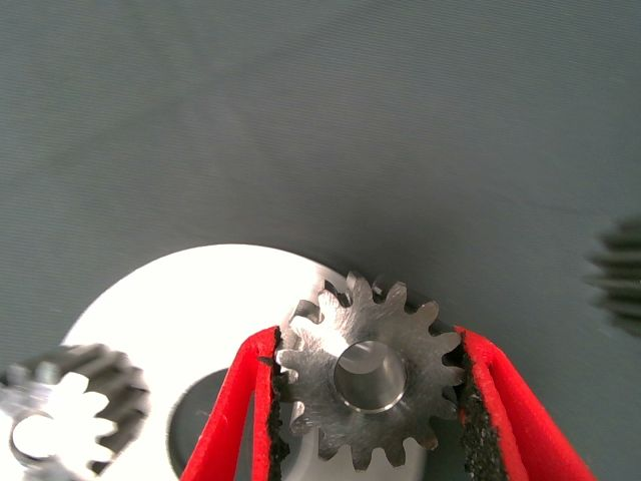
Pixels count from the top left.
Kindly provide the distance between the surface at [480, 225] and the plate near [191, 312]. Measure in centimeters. 11.8 centimeters
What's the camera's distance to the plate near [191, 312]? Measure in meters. 0.142 meters
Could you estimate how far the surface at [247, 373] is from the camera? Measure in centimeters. 8.3 centimeters
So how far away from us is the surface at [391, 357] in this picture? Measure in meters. 0.085 meters
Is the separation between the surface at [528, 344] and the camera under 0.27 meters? Yep
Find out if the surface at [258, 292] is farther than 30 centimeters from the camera Nope
